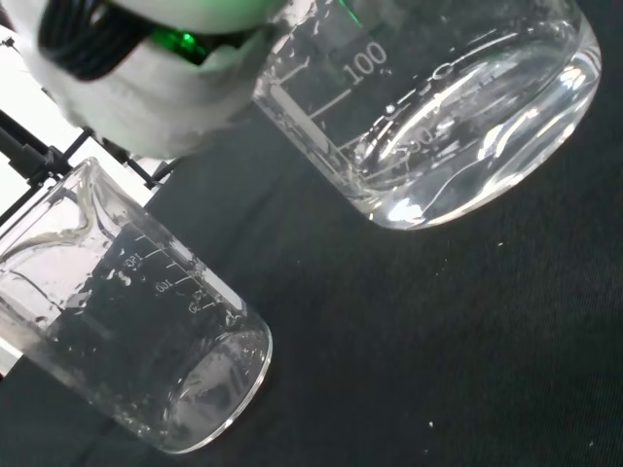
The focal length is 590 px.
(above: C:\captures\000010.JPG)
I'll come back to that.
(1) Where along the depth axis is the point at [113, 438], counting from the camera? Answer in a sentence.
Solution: The point at [113, 438] sits 281 millimetres from the camera.
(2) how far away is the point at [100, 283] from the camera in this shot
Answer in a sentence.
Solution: The point at [100, 283] lies at roughly 194 millimetres from the camera.
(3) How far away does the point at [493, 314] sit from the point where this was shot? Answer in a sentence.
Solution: Relative to the camera, the point at [493, 314] sits at a depth of 172 millimetres.
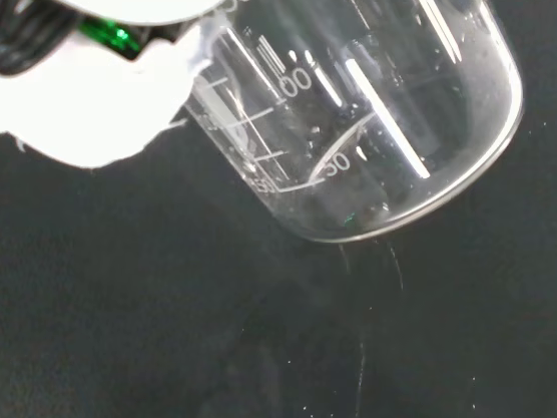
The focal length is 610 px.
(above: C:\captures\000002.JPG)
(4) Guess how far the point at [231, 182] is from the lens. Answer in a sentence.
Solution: The depth at the point at [231, 182] is 273 millimetres.
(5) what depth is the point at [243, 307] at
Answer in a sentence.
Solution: The point at [243, 307] lies at roughly 278 millimetres from the camera.
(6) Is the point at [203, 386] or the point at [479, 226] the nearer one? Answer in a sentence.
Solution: The point at [203, 386] and the point at [479, 226] differ in depth, and the closer of them is the point at [203, 386].
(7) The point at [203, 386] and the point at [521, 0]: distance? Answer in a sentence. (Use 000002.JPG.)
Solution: The point at [521, 0] lies at a distance from the point at [203, 386] of about 278 millimetres.
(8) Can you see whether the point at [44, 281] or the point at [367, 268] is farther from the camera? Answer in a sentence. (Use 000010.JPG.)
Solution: Between the point at [44, 281] and the point at [367, 268], the greater distance from the camera belongs to the point at [367, 268].
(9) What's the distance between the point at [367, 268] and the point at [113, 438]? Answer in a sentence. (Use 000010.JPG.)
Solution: The Euclidean distance from the point at [367, 268] to the point at [113, 438] measures 148 millimetres.
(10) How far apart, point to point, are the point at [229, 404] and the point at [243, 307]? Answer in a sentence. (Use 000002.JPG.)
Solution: The direct distance between the point at [229, 404] and the point at [243, 307] works out to 43 millimetres.
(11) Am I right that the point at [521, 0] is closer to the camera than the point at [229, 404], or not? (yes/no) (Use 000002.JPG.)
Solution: No.
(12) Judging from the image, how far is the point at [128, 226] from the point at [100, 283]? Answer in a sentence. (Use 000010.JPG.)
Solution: Measured point to point, the point at [128, 226] and the point at [100, 283] are 21 millimetres apart.
